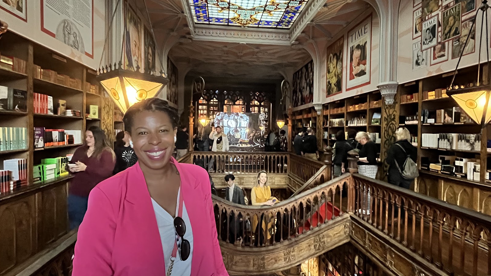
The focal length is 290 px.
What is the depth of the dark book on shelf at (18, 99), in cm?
348.0
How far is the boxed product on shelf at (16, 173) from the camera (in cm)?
340.0
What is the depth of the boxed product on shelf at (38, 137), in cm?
390.2
